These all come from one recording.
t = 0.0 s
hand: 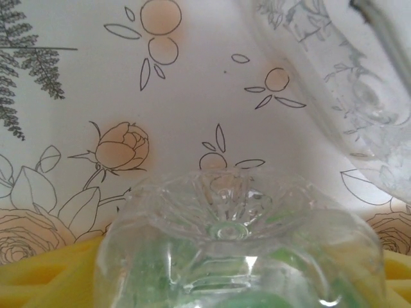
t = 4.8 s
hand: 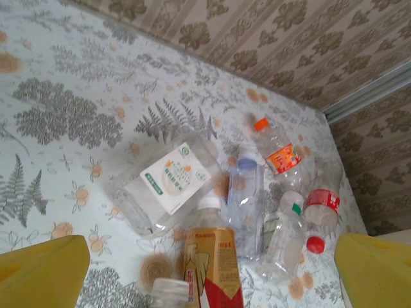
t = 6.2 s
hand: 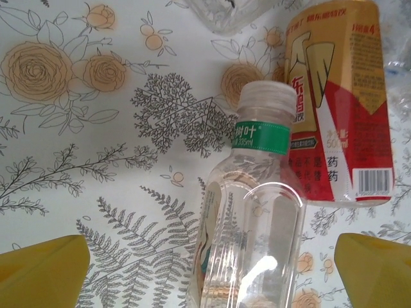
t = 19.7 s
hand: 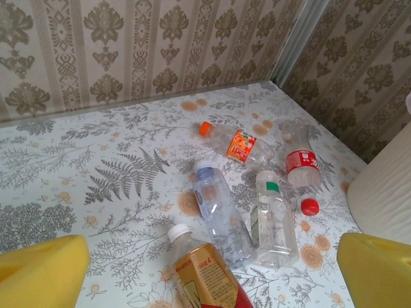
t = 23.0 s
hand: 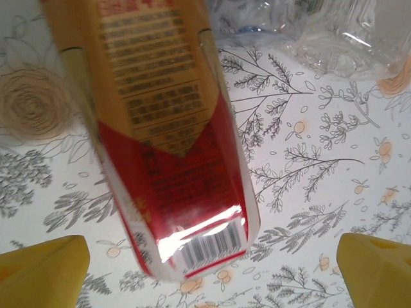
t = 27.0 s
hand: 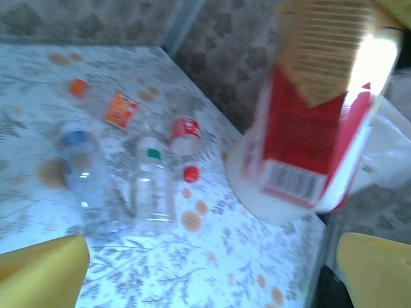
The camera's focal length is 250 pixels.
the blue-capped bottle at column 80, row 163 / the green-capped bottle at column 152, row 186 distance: 11.8 cm
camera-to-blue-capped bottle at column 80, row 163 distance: 37.8 cm
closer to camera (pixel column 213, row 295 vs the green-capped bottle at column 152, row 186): Pixel column 213, row 295
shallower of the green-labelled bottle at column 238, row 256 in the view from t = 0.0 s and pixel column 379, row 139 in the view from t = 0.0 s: The green-labelled bottle at column 238, row 256 in the view from t = 0.0 s
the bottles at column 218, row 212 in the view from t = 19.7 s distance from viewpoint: 38.0 cm
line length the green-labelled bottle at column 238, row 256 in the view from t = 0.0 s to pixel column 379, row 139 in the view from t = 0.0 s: 7.1 cm
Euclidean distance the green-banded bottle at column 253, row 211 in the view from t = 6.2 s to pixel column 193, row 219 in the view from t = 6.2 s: 6.2 cm
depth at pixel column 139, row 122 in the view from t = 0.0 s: 8.5 cm
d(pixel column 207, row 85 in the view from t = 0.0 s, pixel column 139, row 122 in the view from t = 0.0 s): 2.6 cm
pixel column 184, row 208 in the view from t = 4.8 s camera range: 29.8 cm
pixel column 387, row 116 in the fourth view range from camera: 63.6 cm
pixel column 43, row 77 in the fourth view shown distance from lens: 44.2 cm
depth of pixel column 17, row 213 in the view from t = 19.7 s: 34.0 cm
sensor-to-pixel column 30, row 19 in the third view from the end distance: 37.4 cm
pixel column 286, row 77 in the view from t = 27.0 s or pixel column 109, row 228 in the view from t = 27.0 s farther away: Pixel column 109, row 228 in the view from t = 27.0 s
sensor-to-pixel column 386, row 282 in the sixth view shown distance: 7.0 cm
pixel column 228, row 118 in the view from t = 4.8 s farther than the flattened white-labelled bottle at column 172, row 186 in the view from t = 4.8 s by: 20.1 cm
